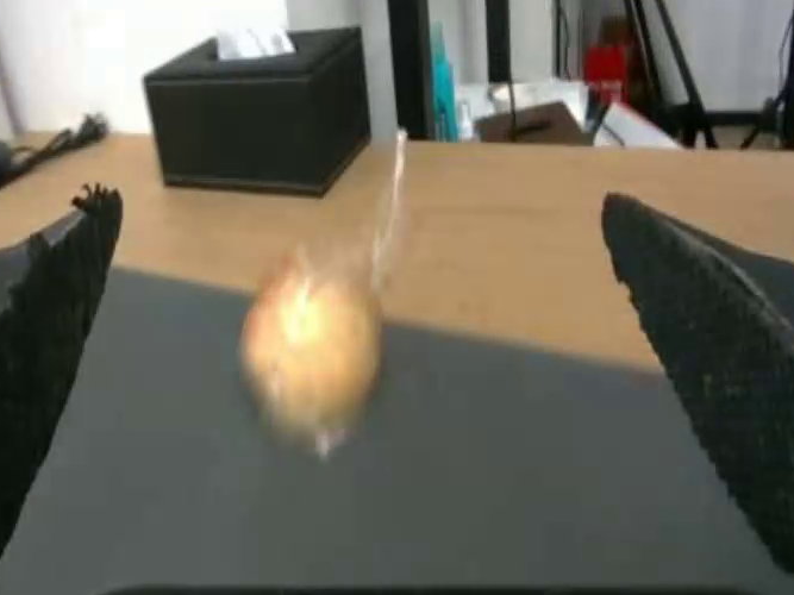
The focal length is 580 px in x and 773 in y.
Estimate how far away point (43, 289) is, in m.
0.096
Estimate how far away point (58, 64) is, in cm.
84.4
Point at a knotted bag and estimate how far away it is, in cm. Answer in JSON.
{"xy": [312, 354], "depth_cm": 30.7}
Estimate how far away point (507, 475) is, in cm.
27.6
